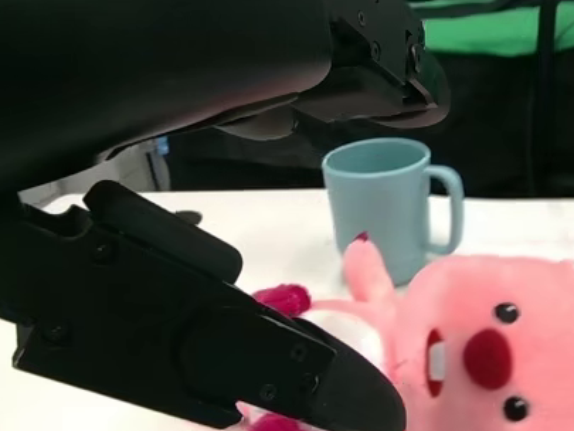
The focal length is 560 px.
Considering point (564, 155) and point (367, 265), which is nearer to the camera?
point (367, 265)

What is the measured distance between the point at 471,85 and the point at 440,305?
582 mm

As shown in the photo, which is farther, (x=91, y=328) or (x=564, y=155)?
(x=564, y=155)

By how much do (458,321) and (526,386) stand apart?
36 mm

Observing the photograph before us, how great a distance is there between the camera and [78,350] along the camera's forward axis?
0.091 meters

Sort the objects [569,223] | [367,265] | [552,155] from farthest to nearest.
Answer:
[552,155] > [569,223] > [367,265]

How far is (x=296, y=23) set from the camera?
0.271ft

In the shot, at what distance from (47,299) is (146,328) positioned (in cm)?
1.6

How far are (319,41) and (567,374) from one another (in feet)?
0.593

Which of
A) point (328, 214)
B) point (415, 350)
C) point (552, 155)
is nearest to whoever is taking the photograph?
point (415, 350)

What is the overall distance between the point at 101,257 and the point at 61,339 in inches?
0.54

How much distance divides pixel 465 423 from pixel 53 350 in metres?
0.171

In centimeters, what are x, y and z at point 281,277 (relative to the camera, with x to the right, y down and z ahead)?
(-0.4, 5.1, 46.5)

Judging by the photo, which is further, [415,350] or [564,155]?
[564,155]

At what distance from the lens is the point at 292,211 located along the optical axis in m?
0.582

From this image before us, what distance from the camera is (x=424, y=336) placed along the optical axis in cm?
22.8

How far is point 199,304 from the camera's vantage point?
0.099m

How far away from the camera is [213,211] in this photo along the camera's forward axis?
0.614 meters

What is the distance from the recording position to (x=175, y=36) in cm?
6.6

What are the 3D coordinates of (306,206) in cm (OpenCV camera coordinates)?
(2.2, -0.9, 58.8)

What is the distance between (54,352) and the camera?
0.292ft

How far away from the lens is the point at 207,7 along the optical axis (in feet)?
0.225

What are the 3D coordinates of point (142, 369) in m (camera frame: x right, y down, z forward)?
(-0.024, 0.026, 0.097)
